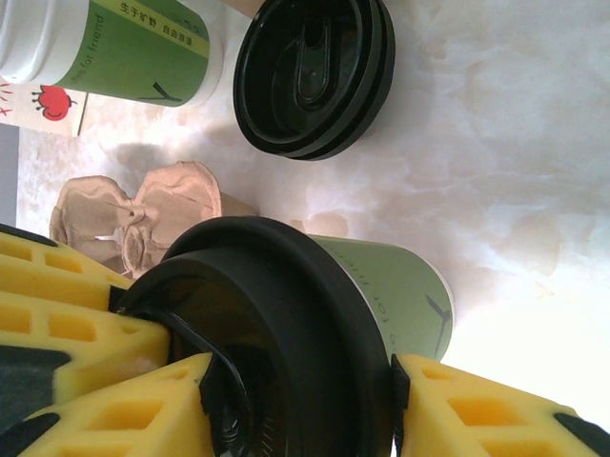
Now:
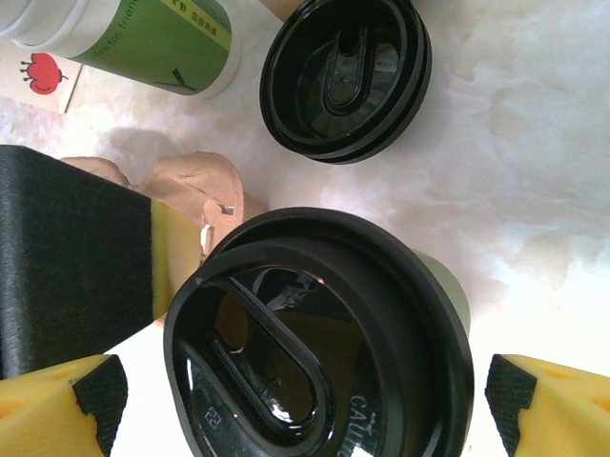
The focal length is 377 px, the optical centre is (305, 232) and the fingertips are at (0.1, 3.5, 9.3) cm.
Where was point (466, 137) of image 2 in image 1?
[442, 118]
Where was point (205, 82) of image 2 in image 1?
[189, 92]
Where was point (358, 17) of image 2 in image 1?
[320, 7]
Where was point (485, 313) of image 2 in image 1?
[475, 305]
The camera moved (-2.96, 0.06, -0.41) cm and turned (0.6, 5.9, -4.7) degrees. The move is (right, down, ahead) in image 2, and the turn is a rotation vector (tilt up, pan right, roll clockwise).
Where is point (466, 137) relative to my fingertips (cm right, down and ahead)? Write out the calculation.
Same point in image 1: (442, 118)
Lens distortion: small
Corrected for the turn = (442, 118) rotated by (-0.6, -5.9, 4.7) degrees = (407, 136)
Parallax in x = 407 - 466 = -59 px
Pixels from centre = 407 - 305 = 102 px
Depth = (focal length * move right - pixels from centre * move ahead) / parallax = (377 * (-2.96) - 102 * (-0.41)) / (-59) = (-1115.92 - (-41.82)) / (-59) = -1074.1 / (-59) = 18.2 cm
Right of the camera = (x - centre x) * depth / focal length = (466 - 305) * 18.2 / 377 = 7.8 cm
Down from the camera = (y - centre y) * depth / focal length = (137 - 232) * 18.2 / 377 = -4.6 cm
From the fingertips = (right, down, depth) - fingertips = (7.8, -4.6, 18.2) - (0.1, 3.5, 9.3) = (7.7, -8.1, 8.9) cm
Would closing now pinch that exact spot? no
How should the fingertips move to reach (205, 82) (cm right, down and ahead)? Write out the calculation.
Same point in image 1: (189, 92)
Lens distortion: small
Corrected for the turn = (189, 92) rotated by (-0.6, -5.9, 4.7) degrees = (158, 81)
Parallax in x = 158 - 205 = -47 px
Pixels from centre = 158 - 305 = -147 px
Depth = (focal length * move right - pixels from centre * move ahead) / parallax = (377 * (-2.96) - (-147) * (-0.41)) / (-47) = (-1115.92 - 60.27) / (-47) = -1176.19 / (-47) = 25.0 cm
Right of the camera = (x - centre x) * depth / focal length = (205 - 305) * 25.0 / 377 = -6.6 cm
Down from the camera = (y - centre y) * depth / focal length = (82 - 232) * 25.0 / 377 = -9.9 cm
From the fingertips = (right, down, depth) - fingertips = (-6.6, -9.9, 25.0) - (0.1, 3.5, 9.3) = (-6.7, -13.4, 15.7) cm
Would closing now pinch that exact spot? no
